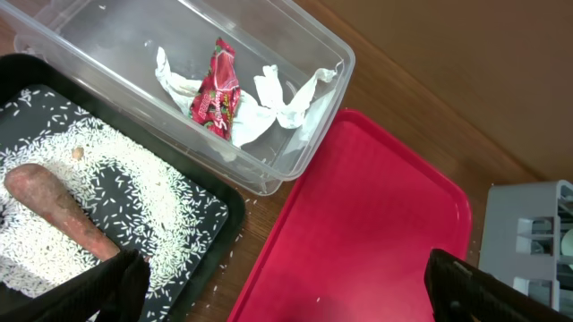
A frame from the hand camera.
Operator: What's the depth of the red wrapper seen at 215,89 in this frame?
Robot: roughly 343 millimetres
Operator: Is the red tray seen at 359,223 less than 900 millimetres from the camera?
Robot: yes
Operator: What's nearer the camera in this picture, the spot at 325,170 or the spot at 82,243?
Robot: the spot at 82,243
